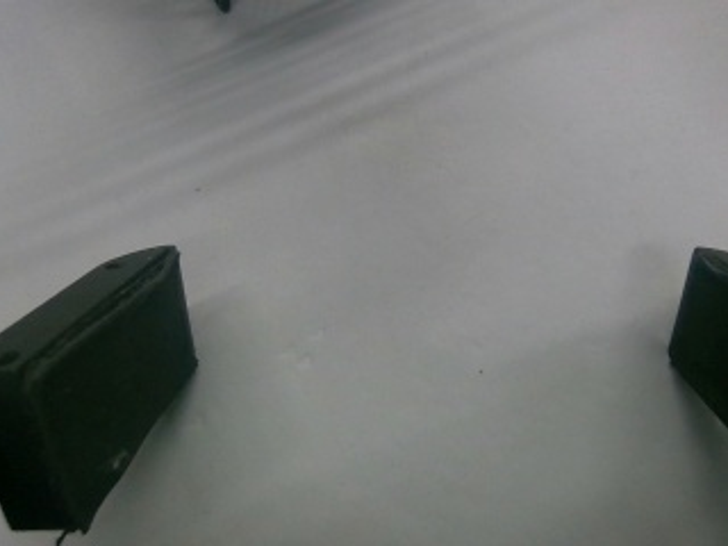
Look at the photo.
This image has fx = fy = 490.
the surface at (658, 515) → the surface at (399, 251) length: 6.7cm
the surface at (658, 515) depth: 8.1cm
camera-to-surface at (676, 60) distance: 12.0cm
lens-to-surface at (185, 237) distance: 10.7cm
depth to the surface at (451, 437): 8.8cm
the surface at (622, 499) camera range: 8.3cm
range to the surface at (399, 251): 10.3cm
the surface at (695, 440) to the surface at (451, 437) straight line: 4.5cm
